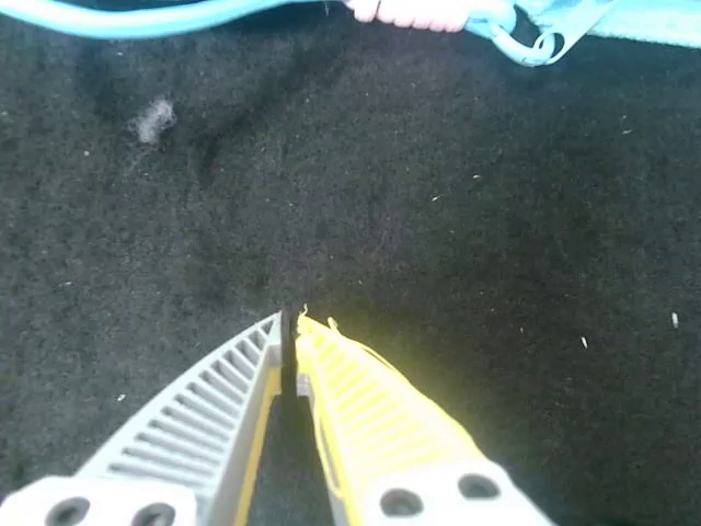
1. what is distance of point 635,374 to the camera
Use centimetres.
14.8cm
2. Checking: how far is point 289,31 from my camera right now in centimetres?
15.9cm
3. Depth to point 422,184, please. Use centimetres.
15.3cm
